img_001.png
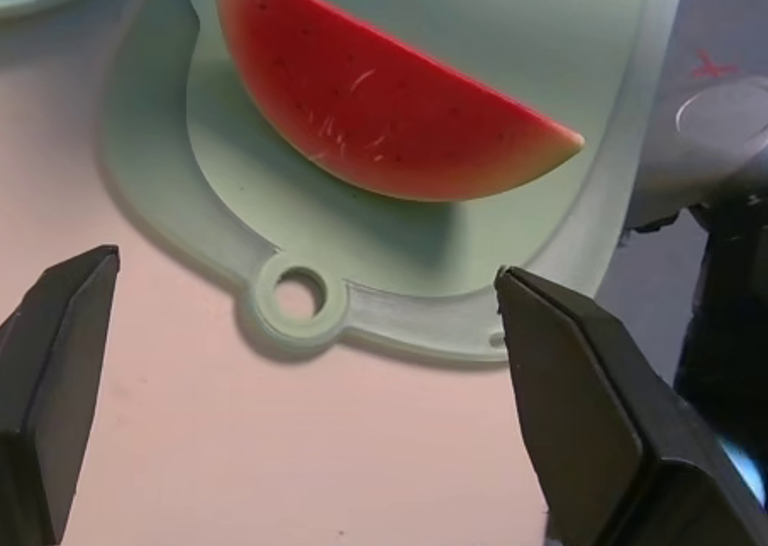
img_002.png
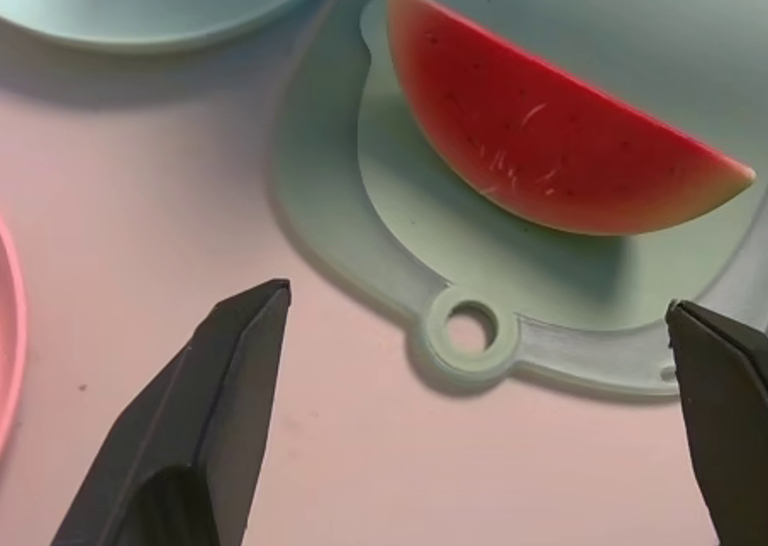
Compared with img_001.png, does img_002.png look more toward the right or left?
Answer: left
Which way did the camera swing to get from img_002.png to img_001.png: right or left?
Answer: right
